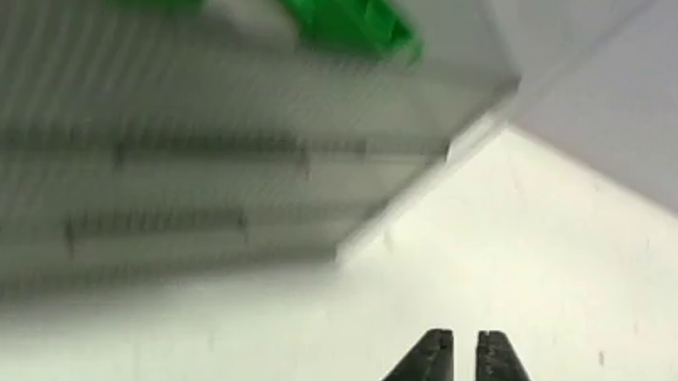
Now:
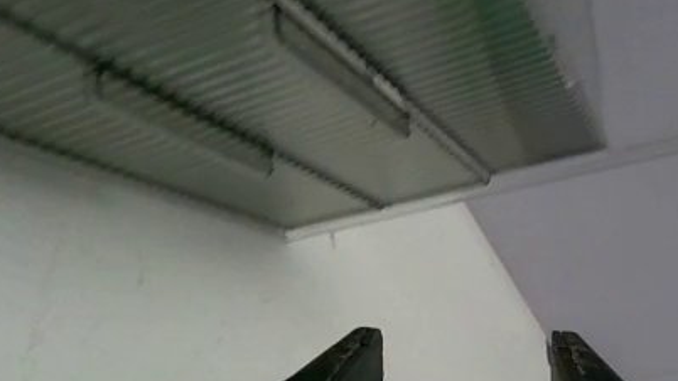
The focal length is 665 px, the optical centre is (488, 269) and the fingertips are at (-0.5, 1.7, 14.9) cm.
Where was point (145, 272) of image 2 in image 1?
[213, 334]
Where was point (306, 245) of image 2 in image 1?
[360, 252]
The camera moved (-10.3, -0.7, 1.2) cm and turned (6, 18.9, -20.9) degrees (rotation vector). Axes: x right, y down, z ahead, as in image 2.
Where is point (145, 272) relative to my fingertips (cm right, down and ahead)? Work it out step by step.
Same point in image 1: (213, 334)
Lens distortion: small
Corrected for the turn = (213, 334) rotated by (-6, -18.9, 20.9) degrees = (-118, 253)
Disparity in x = -118 - 145 = -263 px
Pixels from centre = -118 - 488 = -606 px
Depth = (focal length · move right - pixels from centre · move ahead) / disparity = (665 · (-10.3) - (-606) · 1.2) / (-263) = (-6849.5 - (-727.2)) / (-263) = -6122.3 / (-263) = 23.3 cm
Right of the camera = (x - centre x) · depth / focal length = (145 - 488) · 23.3 / 665 = -12.0 cm
Down from the camera = (y - centre y) · depth / focal length = (272 - 269) · 23.3 / 665 = 0.1 cm
Offset = (right, down, depth) - fingertips = (-12.0, 0.1, 23.3) - (-0.5, 1.7, 14.9) = (-11.5, -1.6, 8.4) cm
Is that point where the fingertips would close? no
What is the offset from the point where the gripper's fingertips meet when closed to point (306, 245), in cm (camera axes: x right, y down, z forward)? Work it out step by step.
Same point in image 1: (360, 252)
Lens distortion: small
Corrected for the turn = (360, 252) rotated by (-6, -18.9, 20.9) degrees = (117, 229)
Disparity in x = 117 - 306 = -189 px
Pixels from centre = 117 - 488 = -371 px
Depth = (focal length · move right - pixels from centre · move ahead) / disparity = (665 · (-10.3) - (-371) · 1.2) / (-189) = (-6849.5 - (-445.2)) / (-189) = -6404.3 / (-189) = 33.9 cm
Right of the camera = (x - centre x) · depth / focal length = (306 - 488) · 33.9 / 665 = -9.3 cm
Down from the camera = (y - centre y) · depth / focal length = (245 - 269) · 33.9 / 665 = -1.2 cm
Offset = (right, down, depth) - fingertips = (-9.3, -1.2, 33.9) - (-0.5, 1.7, 14.9) = (-8.8, -2.9, 19.0) cm
Is that point where the fingertips would close? no
